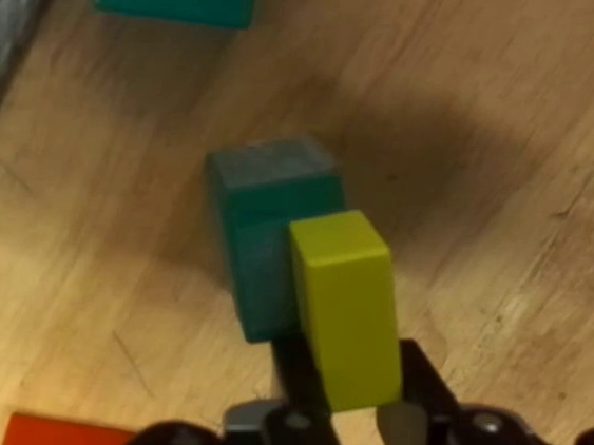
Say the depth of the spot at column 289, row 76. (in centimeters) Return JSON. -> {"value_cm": 19.9}
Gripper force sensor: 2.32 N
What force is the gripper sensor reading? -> The gripper force sensor reads 2.32 N.
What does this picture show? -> A yellow block held by a dark gripper is right beside a teal block on a wooden surface.
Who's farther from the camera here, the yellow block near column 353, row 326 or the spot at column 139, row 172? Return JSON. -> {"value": "spot at column 139, row 172"}
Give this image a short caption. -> Gripper holding yellow block beside teal block
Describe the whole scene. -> A dark gripper reaches in from the bottom of the view, holding a yellow block in front of a teal block. They are over a scratched wooden surface, with part of another teal object at the top edge and part of a red-orange object at the bottom left. A grey object also shows in the top left corner.
